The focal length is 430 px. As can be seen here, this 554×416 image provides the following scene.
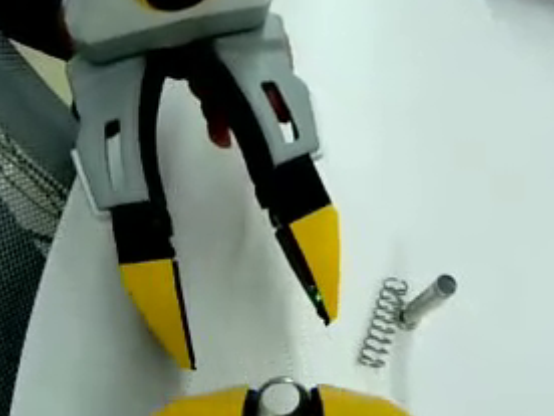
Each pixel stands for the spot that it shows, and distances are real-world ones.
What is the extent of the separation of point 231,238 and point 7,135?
167 mm

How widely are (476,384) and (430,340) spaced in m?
0.04

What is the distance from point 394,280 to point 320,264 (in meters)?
0.09

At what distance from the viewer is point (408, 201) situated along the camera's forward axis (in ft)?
0.91

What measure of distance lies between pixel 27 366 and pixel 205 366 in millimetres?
109

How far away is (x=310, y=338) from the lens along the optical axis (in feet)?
0.75

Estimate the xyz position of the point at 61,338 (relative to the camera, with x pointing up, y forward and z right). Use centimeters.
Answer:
(-7.7, 21.7, -12.6)

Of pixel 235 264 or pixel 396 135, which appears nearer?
pixel 235 264

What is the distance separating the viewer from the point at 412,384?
21.6 cm

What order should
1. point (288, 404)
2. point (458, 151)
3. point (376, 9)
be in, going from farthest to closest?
point (376, 9)
point (458, 151)
point (288, 404)

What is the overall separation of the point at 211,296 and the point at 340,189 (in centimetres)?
10.8

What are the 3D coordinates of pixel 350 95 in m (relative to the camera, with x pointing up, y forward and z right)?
(0.088, 0.322, 0.058)

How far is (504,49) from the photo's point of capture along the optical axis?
377 mm

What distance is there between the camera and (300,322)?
0.762 feet

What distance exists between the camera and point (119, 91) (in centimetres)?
15.1

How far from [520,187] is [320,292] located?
0.22 m

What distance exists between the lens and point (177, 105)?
306 millimetres

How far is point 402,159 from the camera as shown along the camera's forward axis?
0.29 meters

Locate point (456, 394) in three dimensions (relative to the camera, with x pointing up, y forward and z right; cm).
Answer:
(-10.9, 21.3, 10.3)

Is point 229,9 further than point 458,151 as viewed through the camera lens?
No

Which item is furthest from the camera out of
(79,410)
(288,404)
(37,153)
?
(37,153)

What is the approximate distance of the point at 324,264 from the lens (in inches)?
6.52

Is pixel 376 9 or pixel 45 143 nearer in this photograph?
pixel 45 143
